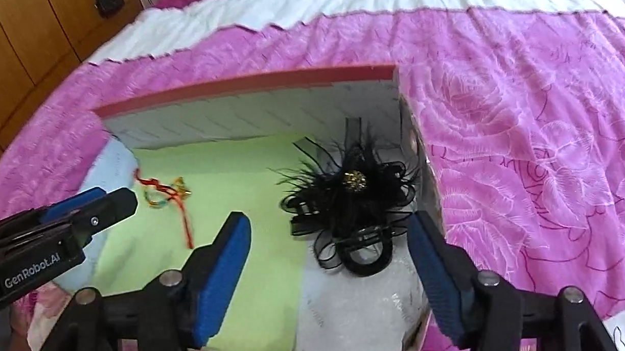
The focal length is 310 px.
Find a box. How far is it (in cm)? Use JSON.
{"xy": [316, 102], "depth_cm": 20.8}
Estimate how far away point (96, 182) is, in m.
0.231
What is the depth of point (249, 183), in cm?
24.3
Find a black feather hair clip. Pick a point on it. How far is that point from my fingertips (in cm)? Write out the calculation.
Where the fingertips would meet: pixel (329, 225), depth ≈ 12.9 cm
Black feather hair clip: pixel (347, 201), depth ≈ 17.5 cm
Ahead = object depth - fingertip depth = 17.5 - 12.9 = 4.6 cm
Right of the fingertips ≈ 1.1 cm
Down from the fingertips ≈ -0.1 cm
Distance = √(ahead² + right² + down²) = √(4.6² + 1.1² + (-0.1)²) = 4.7 cm
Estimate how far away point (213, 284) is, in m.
0.075
